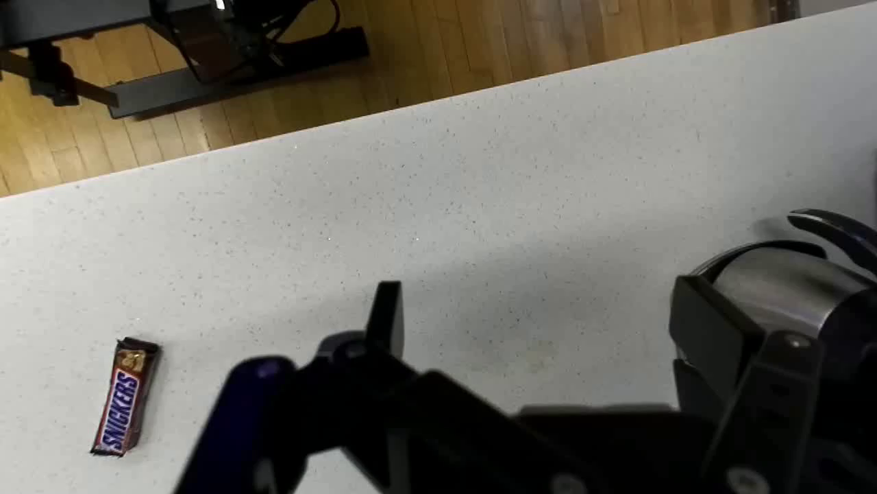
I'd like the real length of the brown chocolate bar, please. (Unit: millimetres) 111
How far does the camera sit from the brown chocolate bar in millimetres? 463
